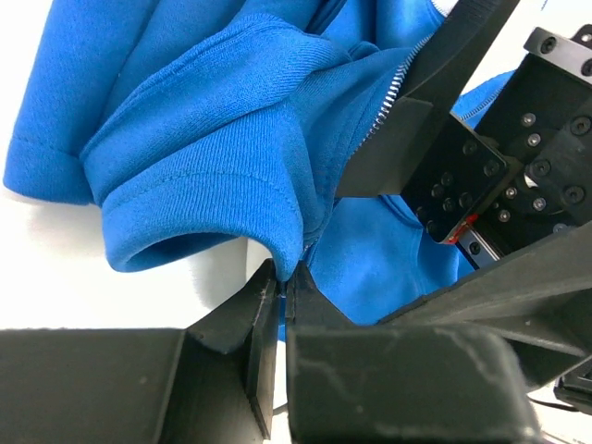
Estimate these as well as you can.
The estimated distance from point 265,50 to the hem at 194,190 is 51 mm.
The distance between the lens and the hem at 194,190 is 103 mm.
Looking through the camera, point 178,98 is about 113 mm away.
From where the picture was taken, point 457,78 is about 135 mm away.
